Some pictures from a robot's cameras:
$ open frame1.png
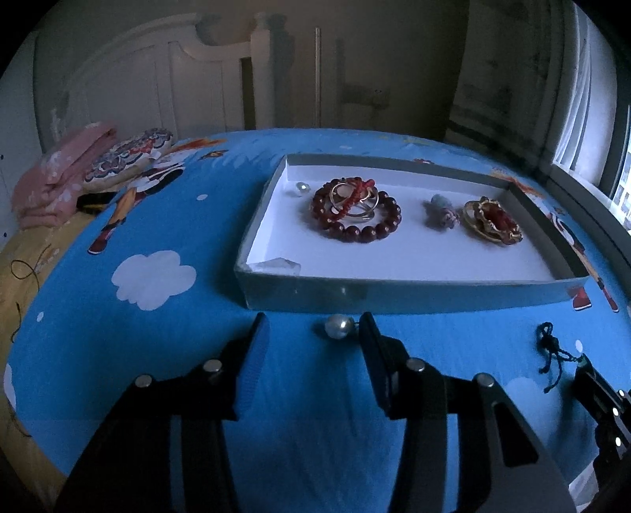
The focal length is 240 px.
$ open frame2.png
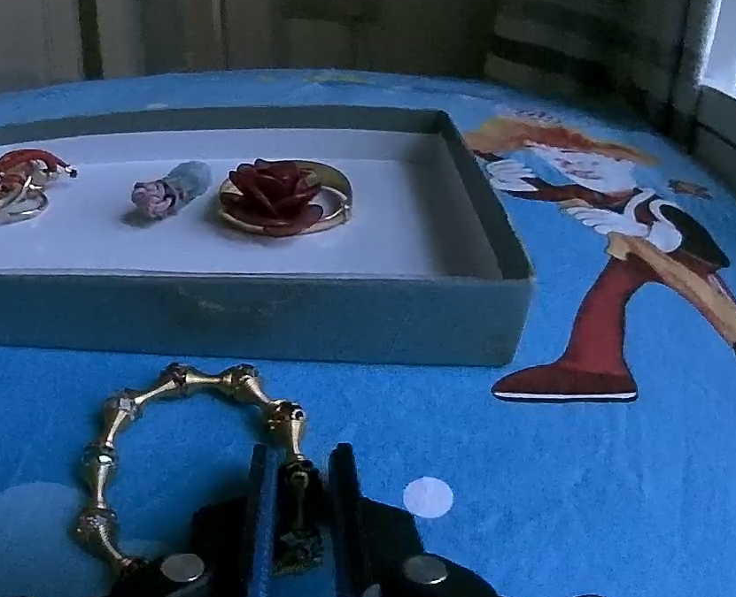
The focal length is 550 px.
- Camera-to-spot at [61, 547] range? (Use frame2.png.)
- In camera coordinates, the spot at [61, 547] has a depth of 10.4 cm.
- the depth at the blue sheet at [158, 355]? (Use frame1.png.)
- The blue sheet at [158, 355] sits 11.1 cm from the camera.
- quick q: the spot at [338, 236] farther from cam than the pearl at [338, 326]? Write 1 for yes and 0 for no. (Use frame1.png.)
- 1
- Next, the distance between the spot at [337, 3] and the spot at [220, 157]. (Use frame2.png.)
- The spot at [337, 3] and the spot at [220, 157] sit about 73.5 cm from each other.
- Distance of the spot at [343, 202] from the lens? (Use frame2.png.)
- Judging by eye, the spot at [343, 202] is 23.4 cm from the camera.
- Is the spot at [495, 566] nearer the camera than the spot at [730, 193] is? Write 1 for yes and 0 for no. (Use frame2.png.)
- 1
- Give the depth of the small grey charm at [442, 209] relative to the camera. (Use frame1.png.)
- The camera sees the small grey charm at [442, 209] at a depth of 19.4 cm.
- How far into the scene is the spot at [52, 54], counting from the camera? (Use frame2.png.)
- The distance from the camera to the spot at [52, 54] is 86.7 cm.
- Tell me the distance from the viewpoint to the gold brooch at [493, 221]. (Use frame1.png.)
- The range from the camera to the gold brooch at [493, 221] is 18.0 cm.
